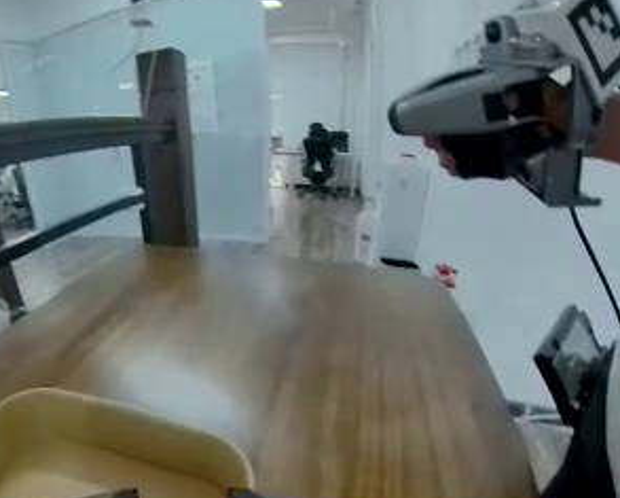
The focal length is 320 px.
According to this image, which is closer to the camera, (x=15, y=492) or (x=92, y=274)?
(x=15, y=492)

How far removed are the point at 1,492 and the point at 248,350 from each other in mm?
260

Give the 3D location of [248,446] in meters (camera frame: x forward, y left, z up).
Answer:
(0.205, 0.037, -0.143)

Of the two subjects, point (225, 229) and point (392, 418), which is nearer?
point (392, 418)

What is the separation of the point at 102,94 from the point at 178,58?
2805mm

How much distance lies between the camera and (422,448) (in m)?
0.23

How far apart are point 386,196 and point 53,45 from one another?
3.96m

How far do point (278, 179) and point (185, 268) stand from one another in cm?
547.8

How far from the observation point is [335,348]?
0.35 meters

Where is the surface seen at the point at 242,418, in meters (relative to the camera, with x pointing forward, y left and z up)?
(0.230, 0.047, -0.134)

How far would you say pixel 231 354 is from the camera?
12.19 inches

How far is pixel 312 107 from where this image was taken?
548.1 cm

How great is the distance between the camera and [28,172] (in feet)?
9.80

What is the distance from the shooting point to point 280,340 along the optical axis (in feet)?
1.14

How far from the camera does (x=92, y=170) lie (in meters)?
3.08

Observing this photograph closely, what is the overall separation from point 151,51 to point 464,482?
1.37m

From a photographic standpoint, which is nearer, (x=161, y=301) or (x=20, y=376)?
(x=20, y=376)

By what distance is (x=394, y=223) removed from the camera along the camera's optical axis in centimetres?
268.2

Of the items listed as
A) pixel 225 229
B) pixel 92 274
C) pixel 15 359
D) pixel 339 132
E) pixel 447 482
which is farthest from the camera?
pixel 339 132

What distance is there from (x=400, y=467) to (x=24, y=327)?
456 mm

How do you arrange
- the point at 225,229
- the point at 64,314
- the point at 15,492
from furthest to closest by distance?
the point at 225,229 > the point at 64,314 > the point at 15,492

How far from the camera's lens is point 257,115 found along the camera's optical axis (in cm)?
307.6

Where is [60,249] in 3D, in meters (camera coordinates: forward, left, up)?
(3.086, 2.904, 0.151)
